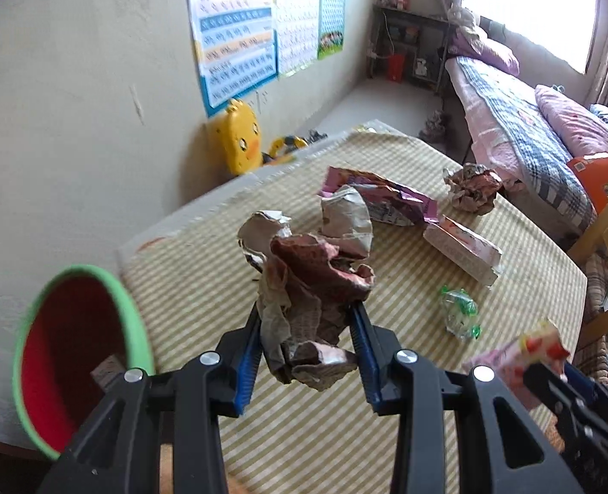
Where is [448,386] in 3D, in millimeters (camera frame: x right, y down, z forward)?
(44, 43, 64)

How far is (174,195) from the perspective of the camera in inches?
24.28

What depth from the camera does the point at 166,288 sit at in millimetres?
263

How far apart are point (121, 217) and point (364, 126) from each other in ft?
1.800

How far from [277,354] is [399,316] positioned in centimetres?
19.4

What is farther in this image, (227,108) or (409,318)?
(227,108)

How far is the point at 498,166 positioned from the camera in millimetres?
415

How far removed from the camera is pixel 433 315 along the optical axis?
0.805 feet

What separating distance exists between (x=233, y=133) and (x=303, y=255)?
2.096 feet

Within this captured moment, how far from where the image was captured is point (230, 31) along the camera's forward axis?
1.698ft

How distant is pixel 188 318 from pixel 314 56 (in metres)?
1.238

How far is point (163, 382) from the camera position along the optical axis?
0.068 meters

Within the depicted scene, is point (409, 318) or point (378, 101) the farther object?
point (378, 101)

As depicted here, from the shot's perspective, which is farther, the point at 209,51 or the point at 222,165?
the point at 222,165

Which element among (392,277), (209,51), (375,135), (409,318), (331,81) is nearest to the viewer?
(409,318)

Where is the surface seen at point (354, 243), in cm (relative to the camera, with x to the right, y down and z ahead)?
(2.0, -0.2, 10.4)

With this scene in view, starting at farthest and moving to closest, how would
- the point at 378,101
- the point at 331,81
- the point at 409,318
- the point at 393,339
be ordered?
the point at 378,101 > the point at 331,81 > the point at 409,318 > the point at 393,339

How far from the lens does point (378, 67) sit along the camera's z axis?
1.926 m

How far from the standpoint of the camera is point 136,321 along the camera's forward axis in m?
0.211

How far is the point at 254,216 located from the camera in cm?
10.4

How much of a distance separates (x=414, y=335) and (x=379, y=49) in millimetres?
2456

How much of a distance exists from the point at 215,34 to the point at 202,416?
749 mm

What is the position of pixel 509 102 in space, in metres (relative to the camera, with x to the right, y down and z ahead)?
(0.731, -0.513, 0.616)
